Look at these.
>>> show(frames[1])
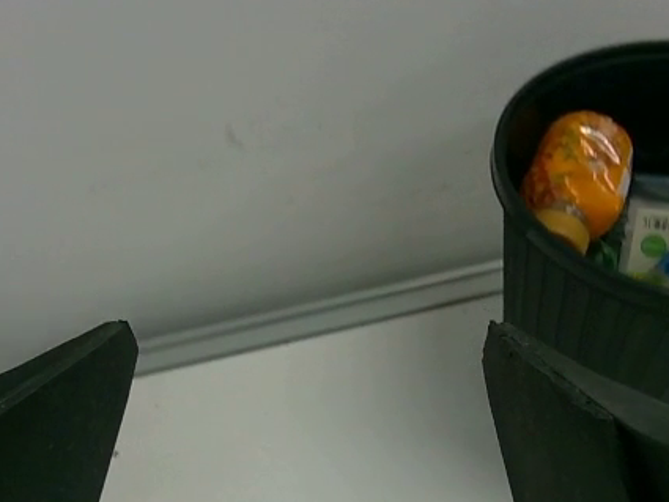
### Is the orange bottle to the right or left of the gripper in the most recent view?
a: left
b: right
b

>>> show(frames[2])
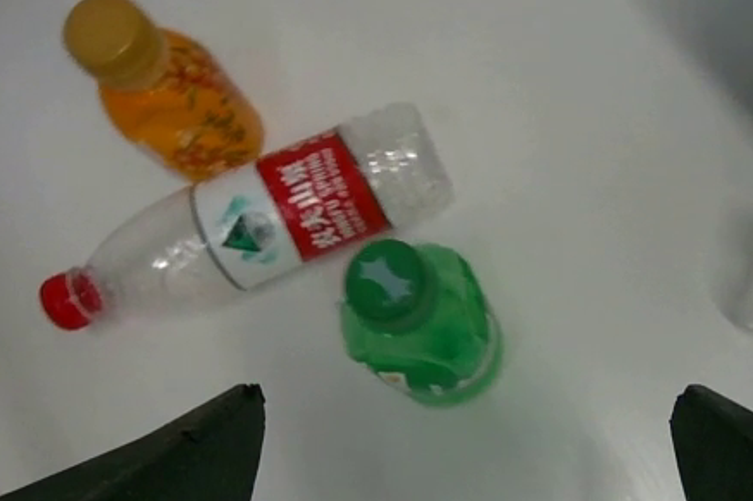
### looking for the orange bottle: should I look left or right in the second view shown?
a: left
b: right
a

